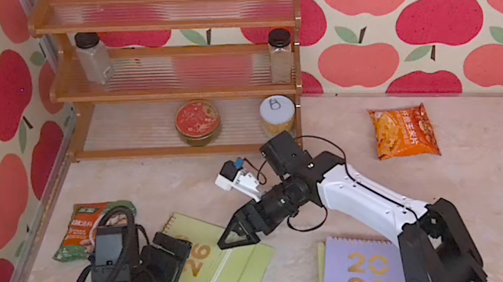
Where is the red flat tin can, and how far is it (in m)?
(197, 123), 1.120 m
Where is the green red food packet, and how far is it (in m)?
(85, 217), 1.002 m
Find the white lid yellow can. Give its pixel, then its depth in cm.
(277, 110), 111.7 cm
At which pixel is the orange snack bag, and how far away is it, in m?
(395, 128), 1.116 m
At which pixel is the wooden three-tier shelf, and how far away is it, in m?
(193, 68), 1.194 m
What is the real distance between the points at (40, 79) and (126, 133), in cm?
20.8
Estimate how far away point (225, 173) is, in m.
0.930
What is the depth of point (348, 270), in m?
0.872
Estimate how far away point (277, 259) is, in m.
0.968
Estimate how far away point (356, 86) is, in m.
1.259
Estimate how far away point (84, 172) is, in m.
1.100
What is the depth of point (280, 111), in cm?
111.8
